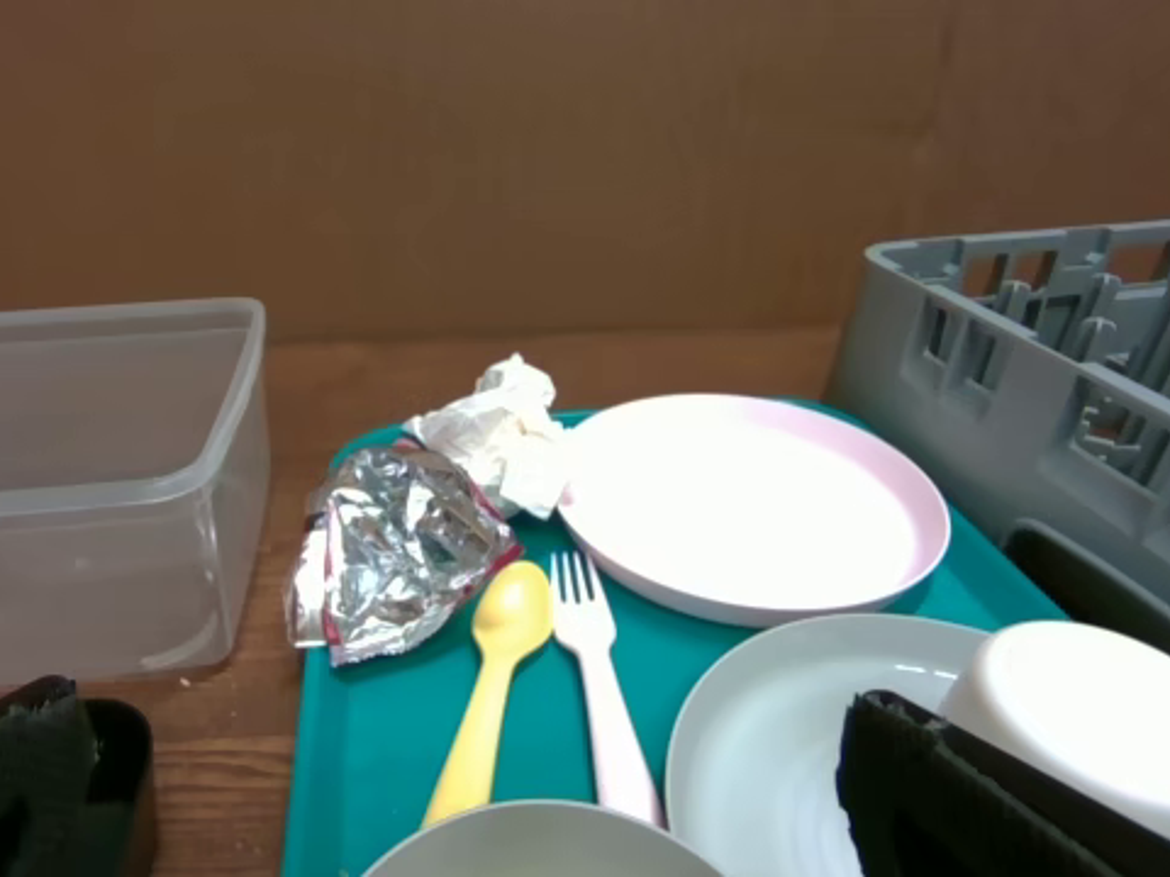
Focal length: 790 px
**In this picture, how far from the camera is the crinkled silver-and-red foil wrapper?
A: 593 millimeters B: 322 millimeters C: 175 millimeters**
B

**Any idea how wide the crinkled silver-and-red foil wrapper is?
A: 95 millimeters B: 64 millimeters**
A

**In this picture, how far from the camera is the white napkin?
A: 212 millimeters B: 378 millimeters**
B

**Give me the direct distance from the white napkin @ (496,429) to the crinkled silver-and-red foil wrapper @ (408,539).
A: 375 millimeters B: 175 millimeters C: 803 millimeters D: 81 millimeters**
D

